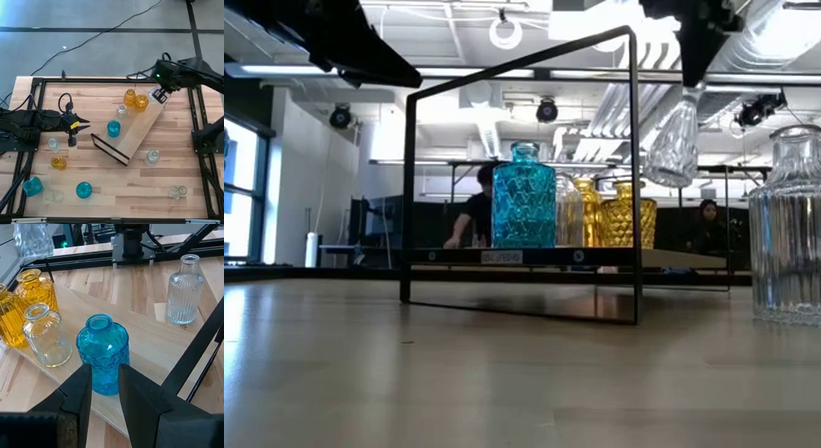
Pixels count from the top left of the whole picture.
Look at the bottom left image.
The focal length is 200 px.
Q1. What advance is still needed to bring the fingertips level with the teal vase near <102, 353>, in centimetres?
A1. 10.7 cm

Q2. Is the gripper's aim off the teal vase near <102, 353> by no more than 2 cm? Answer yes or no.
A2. No

